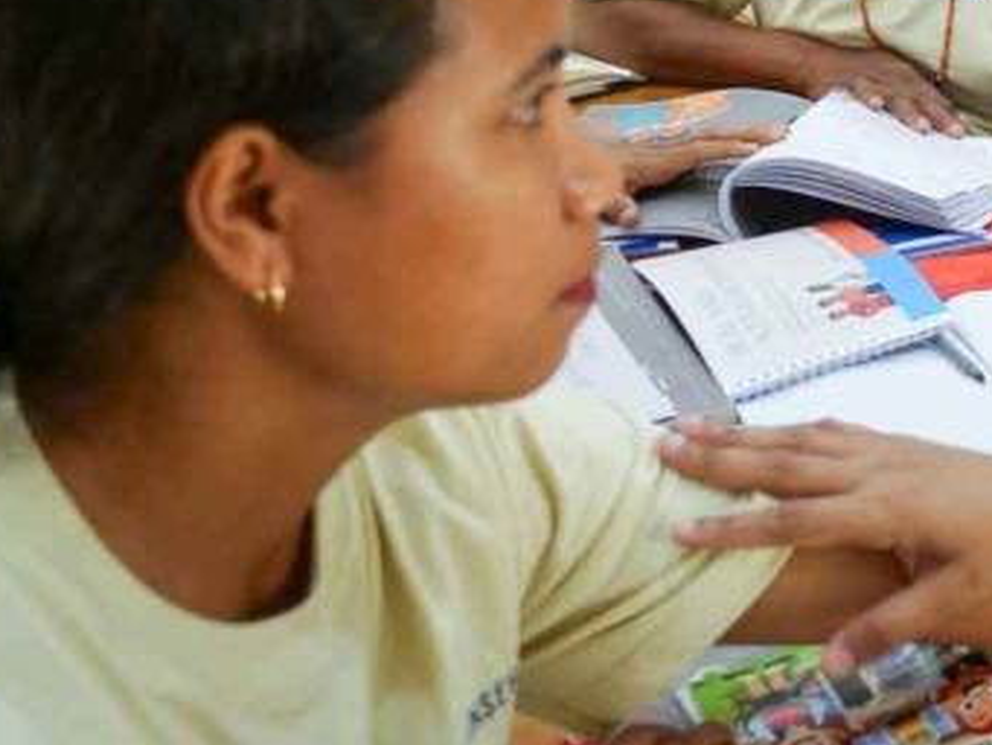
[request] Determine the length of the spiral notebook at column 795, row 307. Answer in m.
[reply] 0.20 meters.
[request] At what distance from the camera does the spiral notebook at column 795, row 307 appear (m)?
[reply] 1.98 meters.
